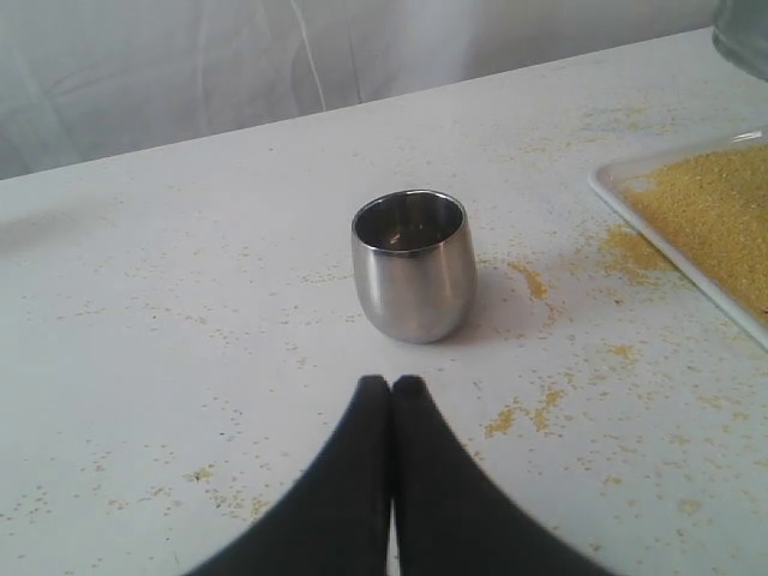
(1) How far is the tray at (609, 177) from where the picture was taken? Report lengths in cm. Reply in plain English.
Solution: From the lens, the tray at (609, 177) is about 48.5 cm away.
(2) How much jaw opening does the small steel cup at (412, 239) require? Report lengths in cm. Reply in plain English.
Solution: The true width of the small steel cup at (412, 239) is 6.9 cm.
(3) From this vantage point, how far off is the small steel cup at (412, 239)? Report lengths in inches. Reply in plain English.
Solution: The small steel cup at (412, 239) sits 14.5 in from the camera.
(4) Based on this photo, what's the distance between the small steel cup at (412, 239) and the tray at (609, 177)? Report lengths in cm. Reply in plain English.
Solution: The estimated distance from the tray at (609, 177) to the small steel cup at (412, 239) is 21.1 cm.
